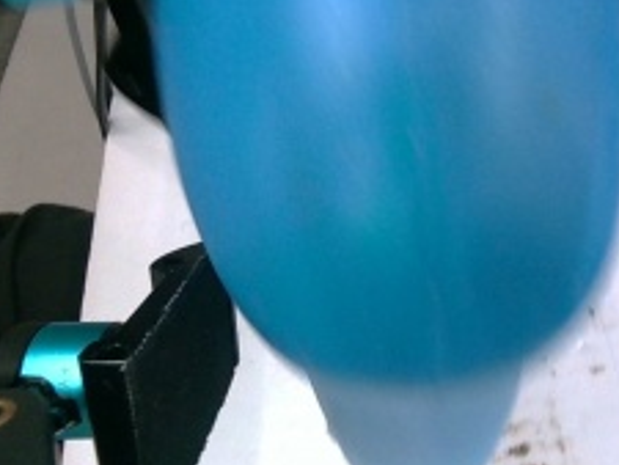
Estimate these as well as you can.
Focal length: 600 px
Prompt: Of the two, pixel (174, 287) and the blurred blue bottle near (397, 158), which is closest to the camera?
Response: Going with the blurred blue bottle near (397, 158).

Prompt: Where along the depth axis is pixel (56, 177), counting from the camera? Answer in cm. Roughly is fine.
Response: Around 135 centimetres.

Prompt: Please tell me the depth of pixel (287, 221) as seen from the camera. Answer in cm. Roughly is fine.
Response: The depth is 5 centimetres.

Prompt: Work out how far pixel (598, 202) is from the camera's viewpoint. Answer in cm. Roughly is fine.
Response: Looks like 6 centimetres.

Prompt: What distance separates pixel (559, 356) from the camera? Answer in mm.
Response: It's about 310 millimetres away.

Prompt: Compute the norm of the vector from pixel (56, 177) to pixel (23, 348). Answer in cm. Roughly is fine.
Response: 136 centimetres

